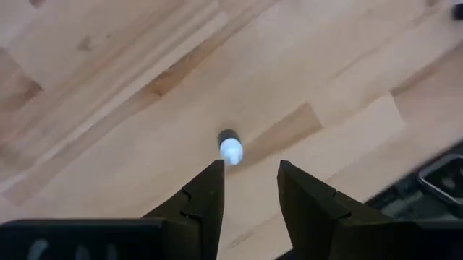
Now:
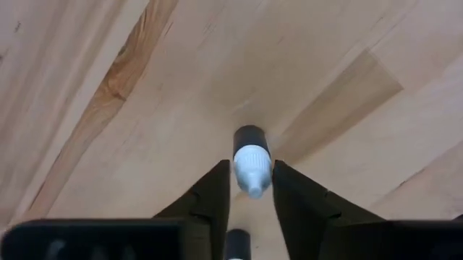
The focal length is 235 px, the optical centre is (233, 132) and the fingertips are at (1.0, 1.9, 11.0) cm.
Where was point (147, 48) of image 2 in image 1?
[188, 69]
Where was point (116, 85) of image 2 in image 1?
[160, 85]
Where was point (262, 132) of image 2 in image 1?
[239, 136]
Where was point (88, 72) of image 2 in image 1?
[145, 72]
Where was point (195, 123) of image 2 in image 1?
[199, 121]
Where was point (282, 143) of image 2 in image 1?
[250, 147]
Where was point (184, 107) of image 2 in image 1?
[194, 110]
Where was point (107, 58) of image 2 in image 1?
[162, 66]
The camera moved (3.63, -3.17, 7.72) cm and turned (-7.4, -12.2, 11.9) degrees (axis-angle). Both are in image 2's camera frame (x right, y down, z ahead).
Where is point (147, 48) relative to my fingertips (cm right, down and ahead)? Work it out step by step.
Same point in image 1: (188, 69)
Lens distortion: small
Corrected for the turn = (188, 69) rotated by (7.4, 12.2, -11.9) degrees = (222, 43)
Shift in x = 222 - 147 = 75 px
Pixels from centre = 222 - 233 = -11 px
Depth = (focal length * move right - pixels from centre * move ahead) / shift = (235 * 3.63 - (-11) * 7.72) / 75 = (853.05 - (-84.92)) / 75 = 937.97 / 75 = 12.5 cm
Right of the camera = (x - centre x) * depth / focal length = (147 - 233) * 12.5 / 235 = -4.6 cm
Down from the camera = (y - centre y) * depth / focal length = (48 - 132) * 12.5 / 235 = -4.5 cm
Offset = (right, down, depth) - fingertips = (-4.6, -4.5, 12.5) - (1.0, 1.9, 11.0) = (-5.6, -6.4, 1.5) cm
Between the fingers? no
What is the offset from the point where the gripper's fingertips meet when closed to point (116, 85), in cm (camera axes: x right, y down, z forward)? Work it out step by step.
Same point in image 1: (160, 85)
Lens distortion: small
Corrected for the turn = (160, 85) rotated by (7.4, 12.2, -11.9) degrees = (200, 66)
Shift in x = 200 - 116 = 84 px
Pixels from centre = 200 - 233 = -33 px
Depth = (focal length * move right - pixels from centre * move ahead) / shift = (235 * 3.63 - (-33) * 7.72) / 84 = (853.05 - (-254.76)) / 84 = 1107.81 / 84 = 13.2 cm
Right of the camera = (x - centre x) * depth / focal length = (116 - 233) * 13.2 / 235 = -6.6 cm
Down from the camera = (y - centre y) * depth / focal length = (85 - 132) * 13.2 / 235 = -2.6 cm
Offset = (right, down, depth) - fingertips = (-6.6, -2.6, 13.2) - (1.0, 1.9, 11.0) = (-7.6, -4.5, 2.2) cm
Between the fingers? no
